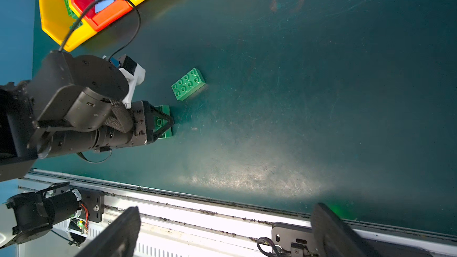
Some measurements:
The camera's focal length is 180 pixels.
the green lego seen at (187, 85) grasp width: 3.6 cm
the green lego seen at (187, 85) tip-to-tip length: 6.6 cm
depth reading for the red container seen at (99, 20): 42.5 cm
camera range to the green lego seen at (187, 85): 34.2 cm
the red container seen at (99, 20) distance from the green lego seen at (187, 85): 28.7 cm
